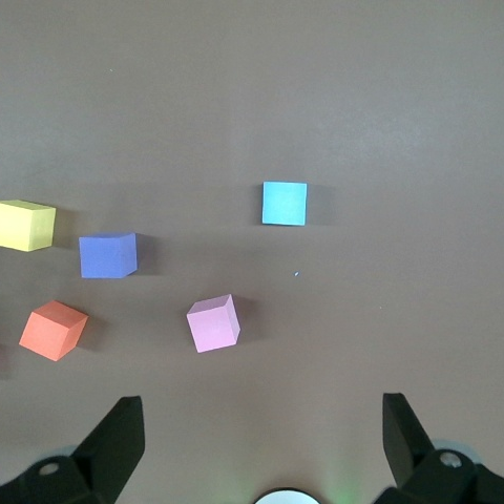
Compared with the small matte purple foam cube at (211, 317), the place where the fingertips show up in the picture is lower.
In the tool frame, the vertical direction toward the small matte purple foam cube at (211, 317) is down.
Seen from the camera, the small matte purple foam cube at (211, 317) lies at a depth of 59.0 cm.
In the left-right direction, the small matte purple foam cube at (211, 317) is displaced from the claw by 10.0 cm to the left.
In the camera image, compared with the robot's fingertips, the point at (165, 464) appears lower.
